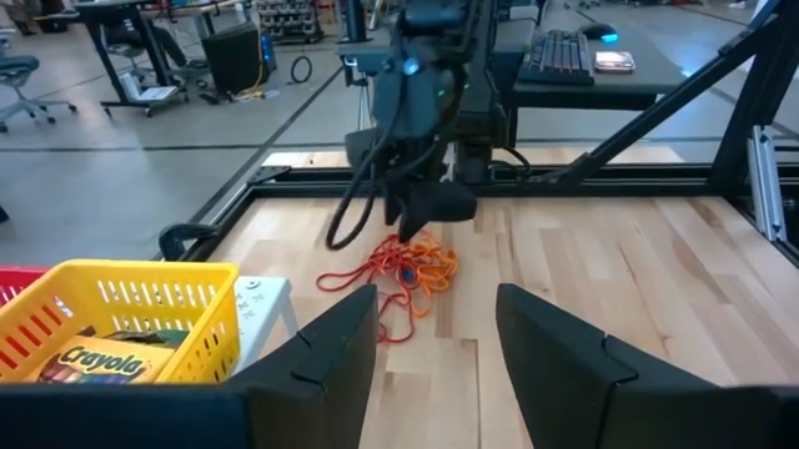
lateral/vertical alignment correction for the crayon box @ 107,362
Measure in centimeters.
Left by 15.3 centimeters; down by 7.1 centimeters.
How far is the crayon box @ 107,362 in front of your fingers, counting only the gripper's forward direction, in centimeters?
6.2 centimeters.
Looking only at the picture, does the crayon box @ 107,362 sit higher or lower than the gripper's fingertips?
Lower.
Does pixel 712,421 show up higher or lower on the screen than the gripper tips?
Lower.
